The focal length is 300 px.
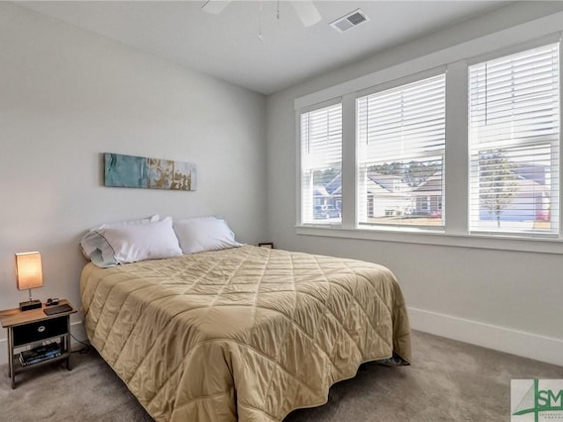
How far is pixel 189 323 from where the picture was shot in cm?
133

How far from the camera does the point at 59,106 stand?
2630 mm

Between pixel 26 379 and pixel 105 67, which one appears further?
pixel 105 67

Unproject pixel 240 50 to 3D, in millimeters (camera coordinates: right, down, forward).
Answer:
(-412, -1643, 3084)

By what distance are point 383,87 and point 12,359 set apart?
3726mm

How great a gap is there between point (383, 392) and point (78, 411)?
1778 millimetres

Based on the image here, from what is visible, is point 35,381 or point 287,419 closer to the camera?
point 287,419

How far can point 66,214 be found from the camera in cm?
266

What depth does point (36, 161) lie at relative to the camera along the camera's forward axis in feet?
8.26

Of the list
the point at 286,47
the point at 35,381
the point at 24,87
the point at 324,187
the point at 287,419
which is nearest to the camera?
the point at 287,419

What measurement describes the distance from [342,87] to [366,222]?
5.09 feet

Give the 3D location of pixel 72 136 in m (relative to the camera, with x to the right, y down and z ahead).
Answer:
(-1.80, -0.65, 2.70)

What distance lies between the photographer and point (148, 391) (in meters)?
1.50

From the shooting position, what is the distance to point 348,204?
337 centimetres

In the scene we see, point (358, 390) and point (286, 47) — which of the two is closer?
point (358, 390)

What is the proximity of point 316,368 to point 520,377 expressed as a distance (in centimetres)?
153

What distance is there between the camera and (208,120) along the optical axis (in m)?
3.67

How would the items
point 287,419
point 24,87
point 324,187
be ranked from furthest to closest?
1. point 324,187
2. point 24,87
3. point 287,419

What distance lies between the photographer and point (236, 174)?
3.97 meters

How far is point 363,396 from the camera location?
1.78 m

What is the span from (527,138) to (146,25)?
130 inches

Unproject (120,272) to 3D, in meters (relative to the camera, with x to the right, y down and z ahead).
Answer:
(-1.15, 0.44, 2.21)

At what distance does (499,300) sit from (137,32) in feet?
12.8
